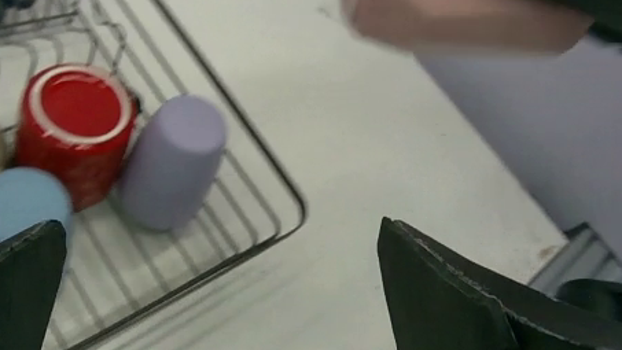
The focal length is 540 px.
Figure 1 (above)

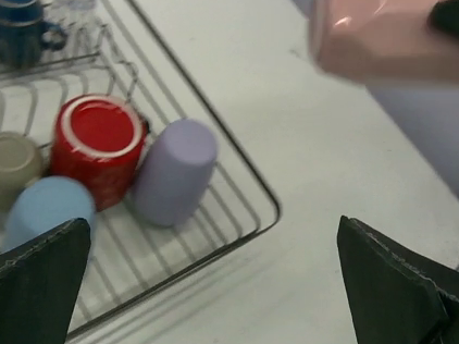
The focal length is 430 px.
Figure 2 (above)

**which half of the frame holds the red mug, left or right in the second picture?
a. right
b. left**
b

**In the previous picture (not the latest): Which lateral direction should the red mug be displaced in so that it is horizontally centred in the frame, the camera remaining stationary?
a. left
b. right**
b

